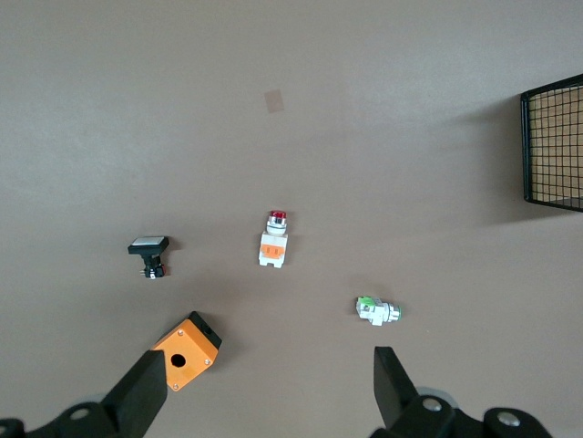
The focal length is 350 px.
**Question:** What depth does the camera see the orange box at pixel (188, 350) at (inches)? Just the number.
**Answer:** 19.9

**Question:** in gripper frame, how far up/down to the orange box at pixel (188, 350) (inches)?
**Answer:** down 5.9

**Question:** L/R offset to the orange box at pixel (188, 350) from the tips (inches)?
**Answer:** left 5.6

